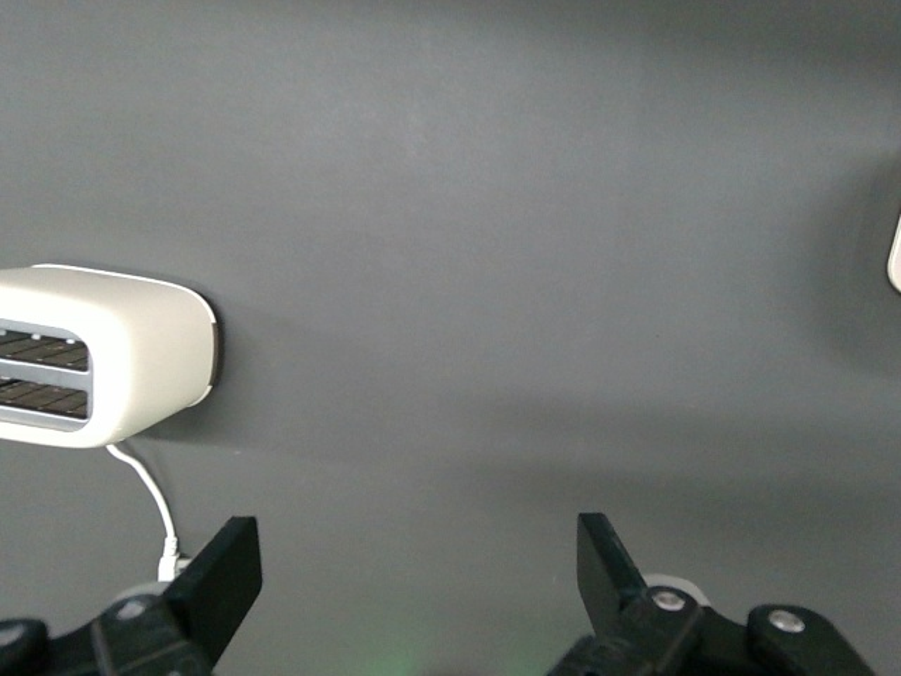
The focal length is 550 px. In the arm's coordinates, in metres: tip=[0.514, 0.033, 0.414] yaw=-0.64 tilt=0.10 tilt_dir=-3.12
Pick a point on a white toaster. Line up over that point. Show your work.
White toaster: at (106, 354)
Where the gripper would land: (477, 343)
Error right in the image ≈ -0.290 m
Error up in the image ≈ 0.019 m (as if seen from straight overhead; perspective puts the point's pixel below the landing spot)
Image right, in the arm's axes = (cos(yaw), sin(yaw)) = (cos(-0.64), sin(-0.64)) = (0.802, -0.597)
Image up, in the arm's axes = (-sin(yaw), cos(yaw)) = (0.597, 0.802)
Move = error right × image right + error up × image up = -0.290 × (0.802, -0.597) + 0.019 × (0.597, 0.802) = (-0.221, 0.188) m
New position = tip + move = (0.514, 0.033) + (-0.221, 0.188) = (0.293, 0.221) m
Length of the move = √((-0.221)² + 0.188²) = 0.290 m
Lined up before moving (within 0.02 m)? 0.290 ≥ 0.02, so no
